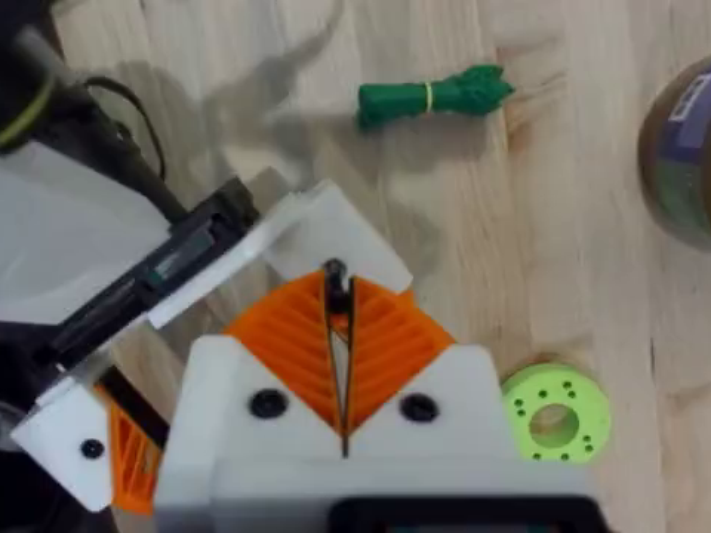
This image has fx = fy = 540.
Which has the larger distance to the camera, pixel 348,89 or the holder near 171,267? Tell me briefly.
=> Of pixel 348,89 and the holder near 171,267, the camera is farther from pixel 348,89.
Which has the larger distance to the camera, pixel 322,231 or the vegetable near 427,96? Tell me briefly.
=> Of pixel 322,231 and the vegetable near 427,96, the camera is farther from the vegetable near 427,96.
Which has the larger distance to the camera, pixel 360,496 or pixel 108,249? Tell me briefly.
=> Of pixel 360,496 and pixel 108,249, the camera is farther from pixel 108,249.
how far between pixel 351,185 and the vegetable near 427,96
Tell me briefly.
=> From pixel 351,185 to the vegetable near 427,96 it is 8.0 cm.
For this image, determine the depth of pixel 653,289. Tell me briefly.
=> Pixel 653,289 has a depth from the camera of 41.6 cm.
